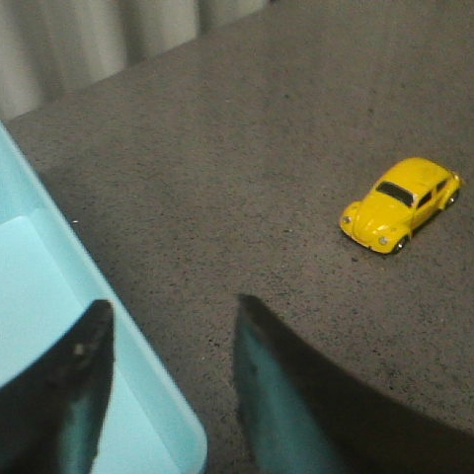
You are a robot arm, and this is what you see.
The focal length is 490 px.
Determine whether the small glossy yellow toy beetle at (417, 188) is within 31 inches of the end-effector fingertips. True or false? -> True.
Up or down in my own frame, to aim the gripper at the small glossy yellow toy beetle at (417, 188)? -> Down.
